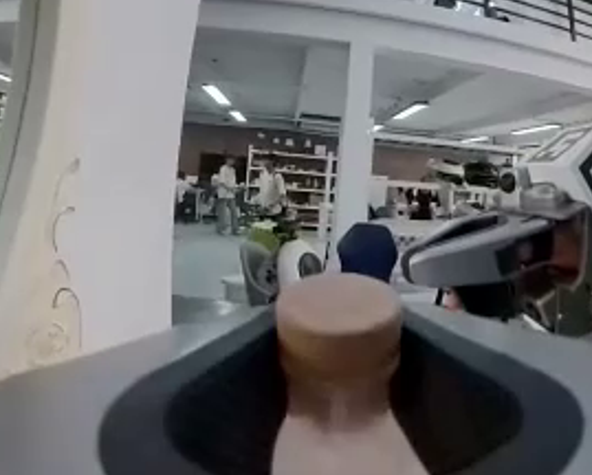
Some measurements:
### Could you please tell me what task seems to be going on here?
Gripping or holding a capped object

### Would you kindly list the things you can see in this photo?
There is a brownish, round-topped object between dark gripper parts, with a white pillar, shelves, ceiling lights, some people and robotic equipment behind it.

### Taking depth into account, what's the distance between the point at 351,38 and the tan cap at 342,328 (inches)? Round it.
The estimated distance from the tan cap at 342,328 to the point at 351,38 is 119 inches.

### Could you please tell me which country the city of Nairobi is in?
Kenya

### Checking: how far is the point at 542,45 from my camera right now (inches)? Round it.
Relative to the camera, the point at 542,45 sits at a depth of 102 inches.

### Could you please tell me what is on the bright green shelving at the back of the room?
The shelving is actually white.

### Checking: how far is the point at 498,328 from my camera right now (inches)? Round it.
In camera coordinates, the point at 498,328 has a depth of 3 inches.

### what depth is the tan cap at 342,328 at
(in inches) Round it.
The z-distance from the camera to the tan cap at 342,328 is 3 inches.

